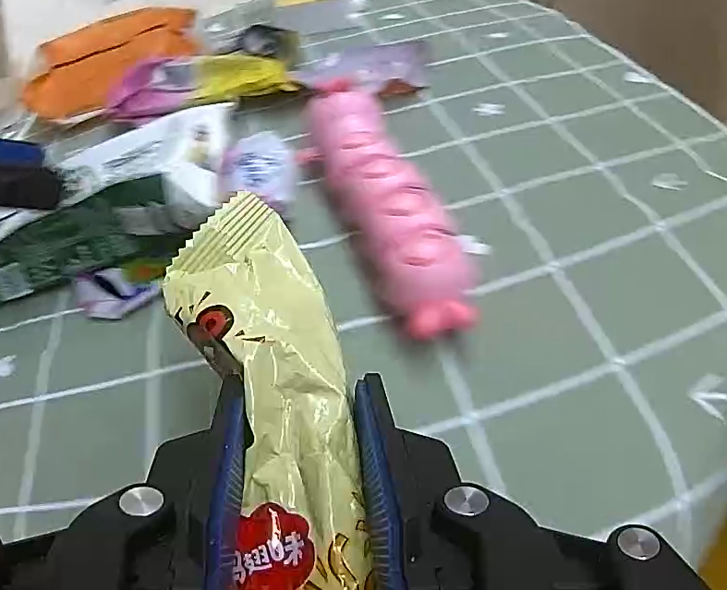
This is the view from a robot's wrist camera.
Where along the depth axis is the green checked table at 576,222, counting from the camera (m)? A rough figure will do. Approx. 0.21 m
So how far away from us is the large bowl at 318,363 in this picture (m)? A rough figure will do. Can't see any large bowl
